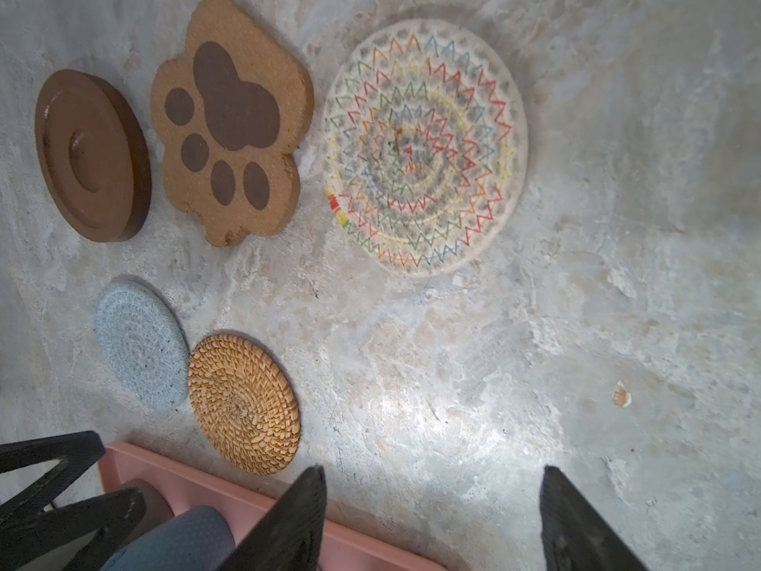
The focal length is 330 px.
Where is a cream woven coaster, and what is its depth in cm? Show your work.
Position in the image: (238, 388)
Edges: (214, 335), (273, 473)
Size in the image = √((273 - 214)² + (473 - 335)²) = 150 px
Physical size ≈ 10.6 cm
Depth = focal length · physical size / size in the image = 330 · 10.6 / 150 = 23.3 cm
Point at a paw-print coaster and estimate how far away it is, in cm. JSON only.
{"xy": [231, 95], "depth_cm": 18.9}
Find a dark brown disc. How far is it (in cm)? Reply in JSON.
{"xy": [90, 138], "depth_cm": 23.6}
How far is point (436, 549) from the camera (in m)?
0.218
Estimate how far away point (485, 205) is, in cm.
15.4
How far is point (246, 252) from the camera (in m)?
0.220
